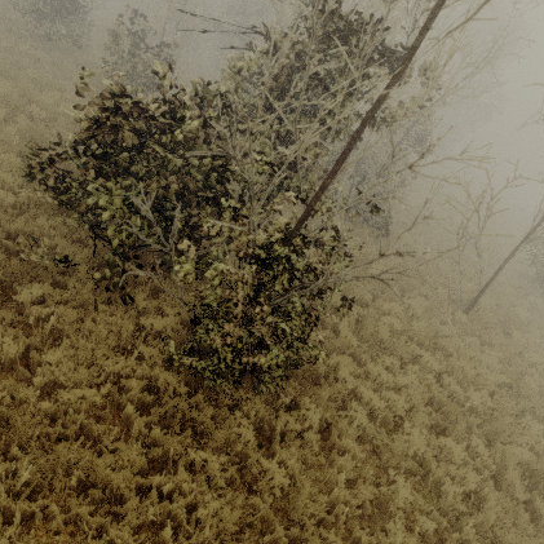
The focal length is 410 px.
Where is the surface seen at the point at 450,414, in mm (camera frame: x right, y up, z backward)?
(3581, -2836, -8271)

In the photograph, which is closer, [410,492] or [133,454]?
[133,454]

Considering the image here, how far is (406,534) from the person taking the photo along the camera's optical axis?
548 centimetres

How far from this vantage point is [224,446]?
6.18 metres

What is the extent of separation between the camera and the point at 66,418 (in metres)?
5.28

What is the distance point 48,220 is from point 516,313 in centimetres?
1445

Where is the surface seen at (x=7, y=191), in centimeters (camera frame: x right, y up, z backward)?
(-554, 169, -874)

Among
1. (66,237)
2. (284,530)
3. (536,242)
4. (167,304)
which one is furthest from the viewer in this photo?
(536,242)

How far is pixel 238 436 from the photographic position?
5984 mm

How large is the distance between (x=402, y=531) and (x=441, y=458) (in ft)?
6.73

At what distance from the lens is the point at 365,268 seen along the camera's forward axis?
12.6 metres

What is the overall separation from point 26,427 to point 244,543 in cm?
309

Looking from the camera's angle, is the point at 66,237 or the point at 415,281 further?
the point at 415,281

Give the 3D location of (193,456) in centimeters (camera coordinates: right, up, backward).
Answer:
(-99, -234, -531)

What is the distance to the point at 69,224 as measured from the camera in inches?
332

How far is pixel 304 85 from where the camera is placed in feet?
15.3

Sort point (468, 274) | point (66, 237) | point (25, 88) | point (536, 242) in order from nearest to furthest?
point (66, 237), point (25, 88), point (468, 274), point (536, 242)

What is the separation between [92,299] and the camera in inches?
275

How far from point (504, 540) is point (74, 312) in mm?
7368

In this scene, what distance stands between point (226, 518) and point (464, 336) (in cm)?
956

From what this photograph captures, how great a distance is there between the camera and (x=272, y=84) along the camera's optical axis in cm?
717

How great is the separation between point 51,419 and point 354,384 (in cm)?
517
